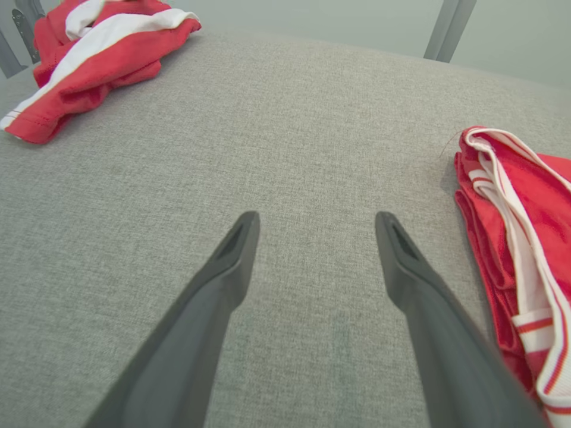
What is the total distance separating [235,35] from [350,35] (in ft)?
1.325

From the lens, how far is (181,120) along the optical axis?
0.740 feet

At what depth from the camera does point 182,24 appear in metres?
0.302

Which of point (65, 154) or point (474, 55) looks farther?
point (474, 55)

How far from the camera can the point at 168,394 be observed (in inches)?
2.31

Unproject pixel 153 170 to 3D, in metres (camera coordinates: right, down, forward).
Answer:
(-0.085, -0.028, 0.193)

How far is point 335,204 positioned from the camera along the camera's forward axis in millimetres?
183

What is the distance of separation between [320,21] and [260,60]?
1.419 feet

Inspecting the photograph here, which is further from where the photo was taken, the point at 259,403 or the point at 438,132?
the point at 438,132

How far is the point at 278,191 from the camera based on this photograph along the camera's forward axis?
0.612ft

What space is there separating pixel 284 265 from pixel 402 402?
83 mm

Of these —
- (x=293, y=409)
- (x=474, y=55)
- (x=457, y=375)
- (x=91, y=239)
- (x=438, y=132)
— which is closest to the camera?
(x=457, y=375)

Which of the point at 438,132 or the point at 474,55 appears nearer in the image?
the point at 438,132

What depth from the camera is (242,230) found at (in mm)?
98

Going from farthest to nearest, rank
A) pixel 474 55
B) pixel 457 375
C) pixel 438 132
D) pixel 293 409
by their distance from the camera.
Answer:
pixel 474 55 > pixel 438 132 > pixel 293 409 > pixel 457 375

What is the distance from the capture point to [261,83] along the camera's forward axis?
0.268 metres

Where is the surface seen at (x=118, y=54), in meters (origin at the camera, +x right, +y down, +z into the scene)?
(-0.132, -0.126, 0.231)

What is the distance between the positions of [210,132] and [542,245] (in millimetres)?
220

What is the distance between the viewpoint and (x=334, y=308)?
0.147 metres

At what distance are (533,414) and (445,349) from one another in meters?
0.018

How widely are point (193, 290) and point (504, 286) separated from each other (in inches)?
5.84

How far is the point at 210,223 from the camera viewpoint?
0.171m

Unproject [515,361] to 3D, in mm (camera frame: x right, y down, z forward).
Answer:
(107, 69, 126)
